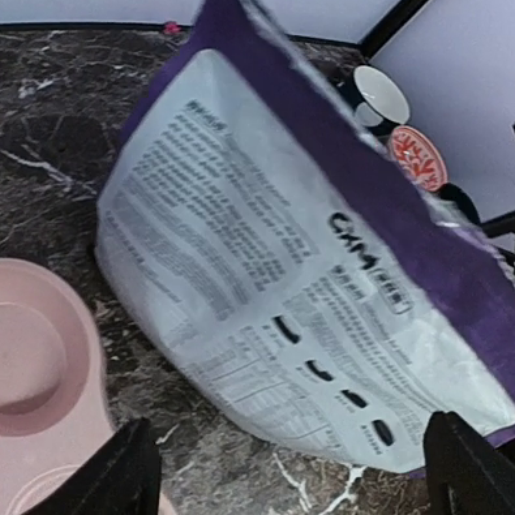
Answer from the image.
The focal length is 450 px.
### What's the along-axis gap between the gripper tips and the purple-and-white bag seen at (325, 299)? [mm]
~110 millimeters

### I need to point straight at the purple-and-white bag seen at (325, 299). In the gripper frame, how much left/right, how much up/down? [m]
0.017 meters right; 0.039 meters down

